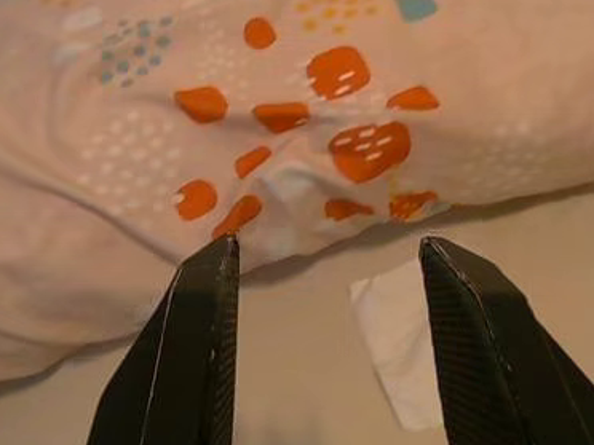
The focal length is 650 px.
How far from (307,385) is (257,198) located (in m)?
0.138

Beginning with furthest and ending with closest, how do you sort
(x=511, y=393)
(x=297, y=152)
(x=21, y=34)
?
(x=21, y=34)
(x=297, y=152)
(x=511, y=393)

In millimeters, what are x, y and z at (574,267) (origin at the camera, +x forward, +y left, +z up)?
(454, -191, -30)

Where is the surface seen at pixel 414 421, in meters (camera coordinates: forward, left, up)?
(0.410, -0.072, -0.122)

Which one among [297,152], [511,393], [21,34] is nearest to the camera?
[511,393]

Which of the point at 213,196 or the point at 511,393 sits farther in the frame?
the point at 213,196

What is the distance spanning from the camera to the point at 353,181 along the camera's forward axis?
0.366 meters

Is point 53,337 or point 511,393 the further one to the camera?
point 53,337

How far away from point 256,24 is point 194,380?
339mm

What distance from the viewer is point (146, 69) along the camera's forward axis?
1.237ft

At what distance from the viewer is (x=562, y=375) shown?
0.256ft

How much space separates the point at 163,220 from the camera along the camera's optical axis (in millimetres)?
372

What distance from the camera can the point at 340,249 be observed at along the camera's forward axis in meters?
0.466

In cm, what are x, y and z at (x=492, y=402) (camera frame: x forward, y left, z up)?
(8.0, -2.3, -2.2)

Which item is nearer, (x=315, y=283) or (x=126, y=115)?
(x=126, y=115)

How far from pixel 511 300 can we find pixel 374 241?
37.8 cm

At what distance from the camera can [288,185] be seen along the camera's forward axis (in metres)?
0.365

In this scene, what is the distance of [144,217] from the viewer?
36.9 centimetres

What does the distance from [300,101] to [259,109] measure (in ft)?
0.081

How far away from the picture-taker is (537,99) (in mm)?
383

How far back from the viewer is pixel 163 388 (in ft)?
0.247

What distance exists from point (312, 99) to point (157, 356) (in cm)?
30.3

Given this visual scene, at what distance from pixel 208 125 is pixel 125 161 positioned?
0.052 m
